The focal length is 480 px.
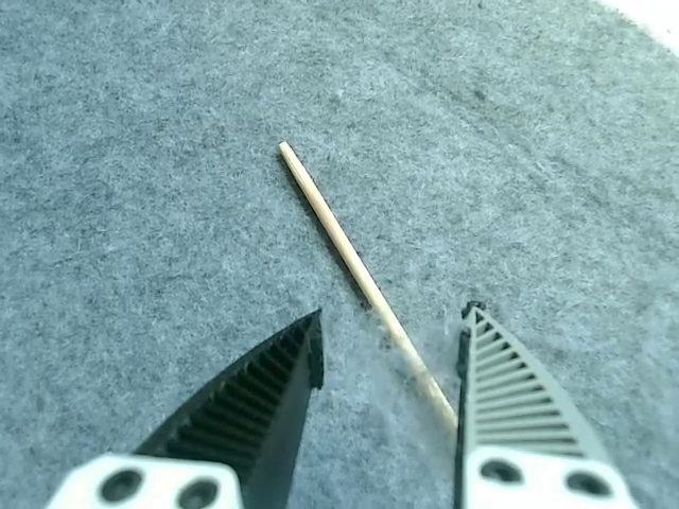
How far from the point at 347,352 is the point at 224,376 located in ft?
0.257

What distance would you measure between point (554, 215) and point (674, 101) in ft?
0.260

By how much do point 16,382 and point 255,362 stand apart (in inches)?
4.67

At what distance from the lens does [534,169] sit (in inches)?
7.78

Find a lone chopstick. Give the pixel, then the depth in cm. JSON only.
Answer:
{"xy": [350, 259], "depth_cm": 18.3}

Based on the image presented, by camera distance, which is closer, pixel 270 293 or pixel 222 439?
pixel 222 439

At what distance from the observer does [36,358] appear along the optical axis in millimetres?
176

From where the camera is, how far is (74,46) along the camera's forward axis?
0.217 metres

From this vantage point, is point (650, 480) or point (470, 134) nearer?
point (650, 480)

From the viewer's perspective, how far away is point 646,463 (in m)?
0.164

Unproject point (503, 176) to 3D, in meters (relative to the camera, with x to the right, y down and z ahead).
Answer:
(0.067, -0.032, 0.197)

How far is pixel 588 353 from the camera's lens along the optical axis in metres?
0.175

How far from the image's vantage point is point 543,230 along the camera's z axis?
0.189m

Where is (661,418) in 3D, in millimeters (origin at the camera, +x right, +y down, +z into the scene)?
(113, 57, 168)

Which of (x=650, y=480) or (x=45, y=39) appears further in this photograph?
(x=45, y=39)

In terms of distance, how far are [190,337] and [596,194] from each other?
0.169 m

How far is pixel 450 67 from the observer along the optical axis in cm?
21.3

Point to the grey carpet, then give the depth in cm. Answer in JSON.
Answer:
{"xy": [127, 160], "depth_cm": 20.0}

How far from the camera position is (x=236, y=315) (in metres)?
0.181
